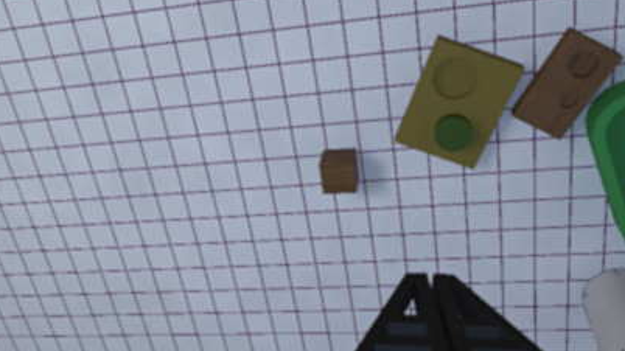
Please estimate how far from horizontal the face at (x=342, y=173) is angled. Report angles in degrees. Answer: about 0 degrees
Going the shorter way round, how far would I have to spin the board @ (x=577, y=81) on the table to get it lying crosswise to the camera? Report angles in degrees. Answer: about 65 degrees
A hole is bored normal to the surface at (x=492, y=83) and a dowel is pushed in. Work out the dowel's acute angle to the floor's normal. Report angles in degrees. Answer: about 0 degrees
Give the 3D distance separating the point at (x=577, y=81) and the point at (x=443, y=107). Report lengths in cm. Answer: about 9 centimetres
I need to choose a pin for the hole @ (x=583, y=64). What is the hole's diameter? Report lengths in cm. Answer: about 2 centimetres
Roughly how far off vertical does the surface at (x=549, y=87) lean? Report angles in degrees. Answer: about 90 degrees
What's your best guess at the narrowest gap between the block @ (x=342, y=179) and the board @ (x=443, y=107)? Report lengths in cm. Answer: about 3 centimetres
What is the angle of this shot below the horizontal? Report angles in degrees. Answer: about 61 degrees
